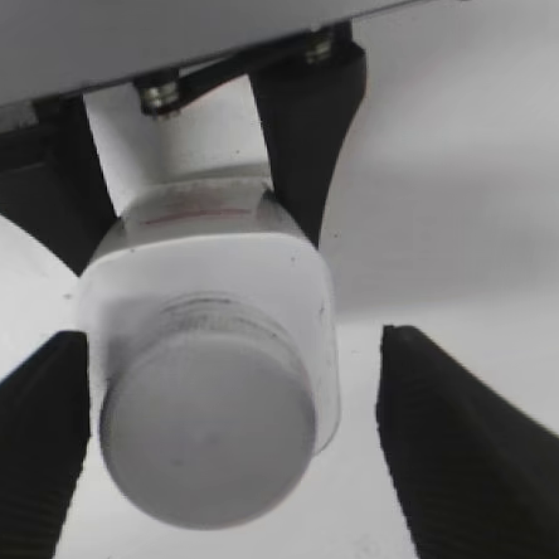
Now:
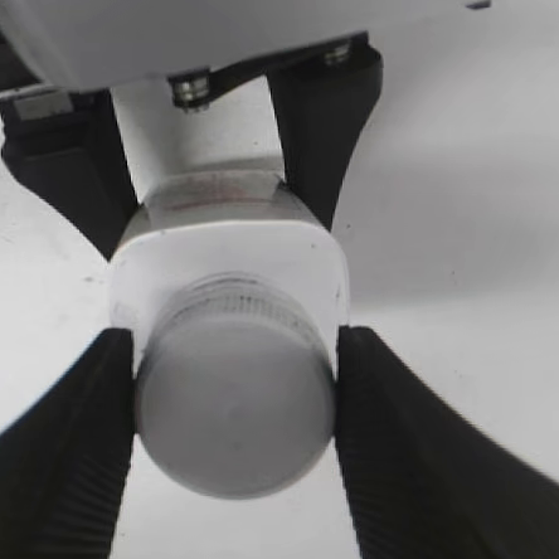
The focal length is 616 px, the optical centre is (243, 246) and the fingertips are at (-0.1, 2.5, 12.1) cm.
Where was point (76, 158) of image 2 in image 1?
[38, 173]
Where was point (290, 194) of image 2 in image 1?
[274, 203]
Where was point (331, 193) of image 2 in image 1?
[317, 201]
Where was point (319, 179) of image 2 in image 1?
[303, 186]
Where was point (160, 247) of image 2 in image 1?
[129, 266]
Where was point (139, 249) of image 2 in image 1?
[106, 269]
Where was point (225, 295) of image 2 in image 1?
[197, 316]
